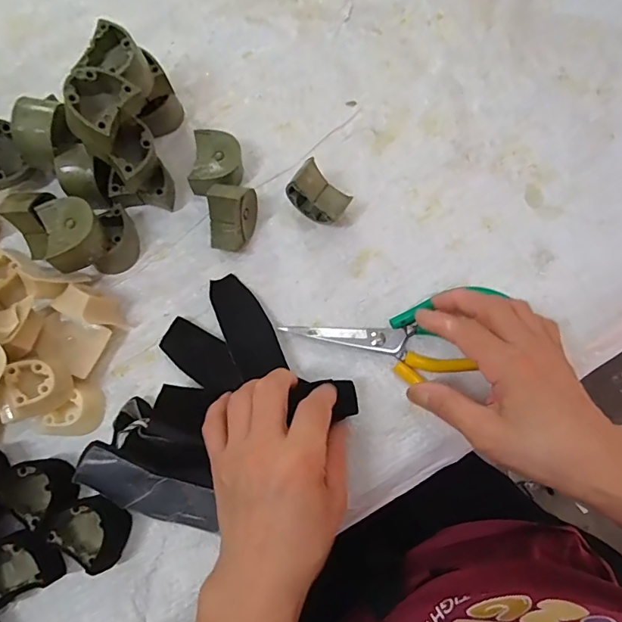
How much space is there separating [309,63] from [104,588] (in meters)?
0.456

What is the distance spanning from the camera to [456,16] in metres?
0.440

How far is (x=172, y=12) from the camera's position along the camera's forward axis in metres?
0.449

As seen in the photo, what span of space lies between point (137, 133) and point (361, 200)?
0.180 m

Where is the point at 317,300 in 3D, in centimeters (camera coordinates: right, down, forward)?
(0.5, -0.6, 37.8)

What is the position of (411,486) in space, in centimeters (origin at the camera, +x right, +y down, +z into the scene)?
(7.6, 13.4, 33.6)

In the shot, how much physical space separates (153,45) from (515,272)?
0.369 metres

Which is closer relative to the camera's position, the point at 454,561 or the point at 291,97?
the point at 454,561

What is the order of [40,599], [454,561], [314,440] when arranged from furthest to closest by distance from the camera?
[454,561] → [40,599] → [314,440]

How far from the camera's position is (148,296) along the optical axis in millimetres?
378

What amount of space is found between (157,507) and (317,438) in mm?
140

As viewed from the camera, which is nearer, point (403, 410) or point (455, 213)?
point (403, 410)

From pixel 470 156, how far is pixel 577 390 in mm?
222

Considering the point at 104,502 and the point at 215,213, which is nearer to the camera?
the point at 104,502

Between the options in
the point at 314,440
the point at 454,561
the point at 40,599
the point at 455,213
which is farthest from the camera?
the point at 455,213

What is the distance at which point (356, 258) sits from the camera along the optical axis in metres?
0.386

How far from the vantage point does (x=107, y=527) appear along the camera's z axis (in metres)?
0.300

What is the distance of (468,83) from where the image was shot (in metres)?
0.418

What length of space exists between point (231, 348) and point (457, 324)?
0.167 meters

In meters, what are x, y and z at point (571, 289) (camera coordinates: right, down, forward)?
(0.209, -0.015, 0.373)

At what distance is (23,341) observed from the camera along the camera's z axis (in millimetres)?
331

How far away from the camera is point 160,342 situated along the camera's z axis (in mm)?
361

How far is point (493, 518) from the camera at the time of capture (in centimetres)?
38.8
